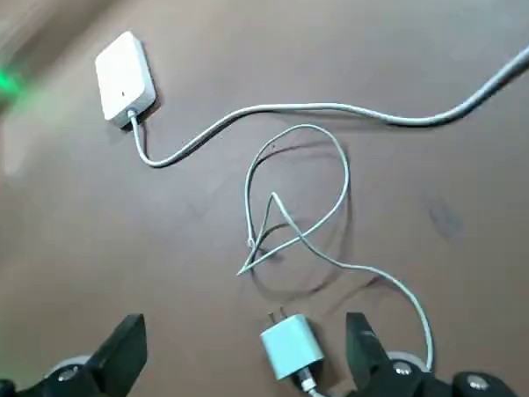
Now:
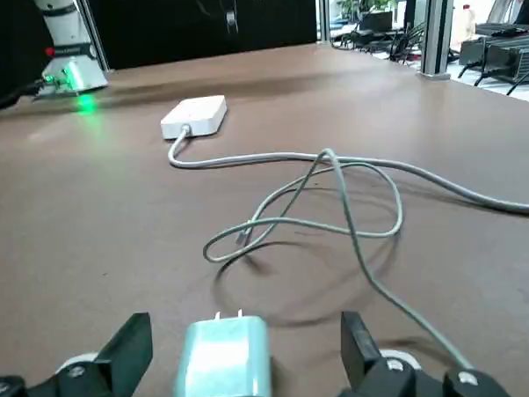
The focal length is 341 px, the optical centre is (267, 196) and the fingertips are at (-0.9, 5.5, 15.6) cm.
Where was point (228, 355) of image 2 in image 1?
[292, 345]
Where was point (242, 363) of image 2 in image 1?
[301, 346]
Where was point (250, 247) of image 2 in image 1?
[259, 240]
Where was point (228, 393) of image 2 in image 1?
[303, 364]
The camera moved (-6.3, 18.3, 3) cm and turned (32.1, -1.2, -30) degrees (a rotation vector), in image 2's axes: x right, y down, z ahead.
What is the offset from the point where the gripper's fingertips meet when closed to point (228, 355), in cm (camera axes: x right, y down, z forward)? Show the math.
Same point in image 1: (292, 345)
Lens distortion: small
Without the rotation = (292, 345) rotated by (-32.1, 1.2, 30) degrees = (120, 670)
Shift in y = 670 - 355 = 315 px
Pixels from centre = 670 - 196 = 474 px
Depth = (focal length · move down - pixels from centre · move ahead) / shift = (341 · 18.3 - 474 · 3) / 315 = (6240.3 - 1422) / 315 = 4818.3 / 315 = 15.3 cm
Right of the camera = (x - centre x) · depth / focal length = (228 - 267) · 15.3 / 341 = -1.7 cm
Down from the camera = (y - centre y) · depth / focal length = (355 - 196) · 15.3 / 341 = 7.1 cm
Offset = (right, down, depth) - fingertips = (-1.7, 7.1, 15.3) - (-0.9, 5.5, 15.6) = (-0.8, 1.6, -0.3) cm
Is that point where the fingertips would close? maybe
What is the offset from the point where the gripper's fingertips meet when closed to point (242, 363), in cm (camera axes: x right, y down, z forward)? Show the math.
Same point in image 1: (301, 346)
Lens distortion: small
Without the rotation = (301, 346) rotated by (-32.1, 1.2, 30) degrees = (131, 682)
Shift in y = 682 - 363 = 319 px
Pixels from centre = 682 - 196 = 486 px
Depth = (focal length · move down - pixels from centre · move ahead) / shift = (341 · 18.3 - 486 · 3) / 319 = (6240.3 - 1458) / 319 = 4782.3 / 319 = 15.0 cm
Right of the camera = (x - centre x) · depth / focal length = (242 - 267) · 15.0 / 341 = -1.1 cm
Down from the camera = (y - centre y) · depth / focal length = (363 - 196) · 15.0 / 341 = 7.3 cm
Offset = (right, down, depth) - fingertips = (-1.1, 7.3, 15.0) - (-0.9, 5.5, 15.6) = (-0.2, 1.8, -0.6) cm
Is that point where the fingertips would close? no
